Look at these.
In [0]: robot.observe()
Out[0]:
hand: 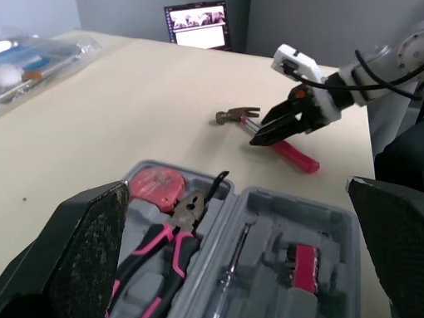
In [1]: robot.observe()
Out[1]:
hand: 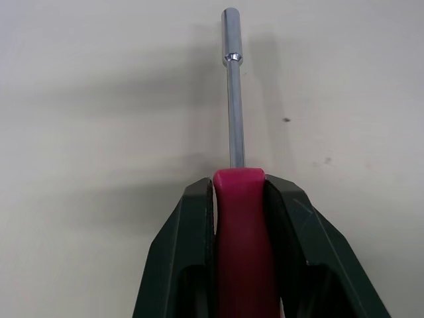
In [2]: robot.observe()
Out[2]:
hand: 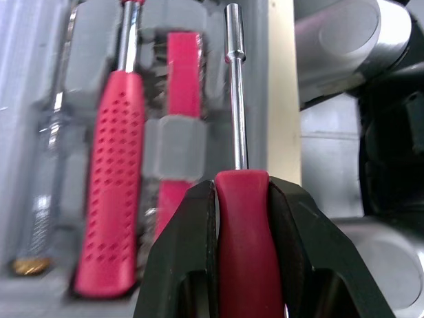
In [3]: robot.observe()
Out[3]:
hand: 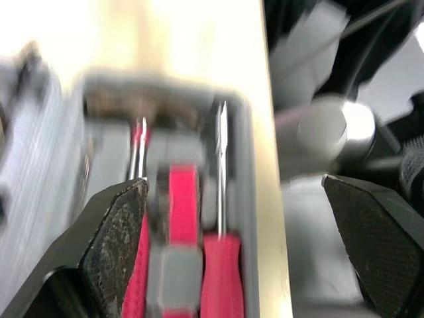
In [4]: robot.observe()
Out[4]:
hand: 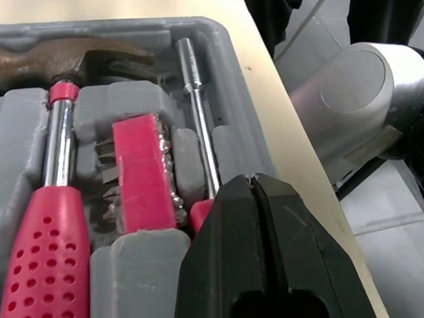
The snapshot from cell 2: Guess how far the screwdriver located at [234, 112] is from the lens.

Depth: 0.115 m.

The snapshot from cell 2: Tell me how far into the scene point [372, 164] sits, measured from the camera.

0.270 m.

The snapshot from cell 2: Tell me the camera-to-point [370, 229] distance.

I'd say 0.234 m.

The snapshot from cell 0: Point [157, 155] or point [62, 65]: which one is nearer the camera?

Point [157, 155], I think.

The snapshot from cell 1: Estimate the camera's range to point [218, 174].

Depth: 0.090 m.

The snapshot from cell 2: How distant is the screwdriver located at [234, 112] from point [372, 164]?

Roughly 0.220 m in a straight line.

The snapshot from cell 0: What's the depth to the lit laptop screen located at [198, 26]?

Approximately 1.118 m.

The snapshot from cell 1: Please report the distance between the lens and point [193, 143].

It's roughly 0.120 m from the lens.

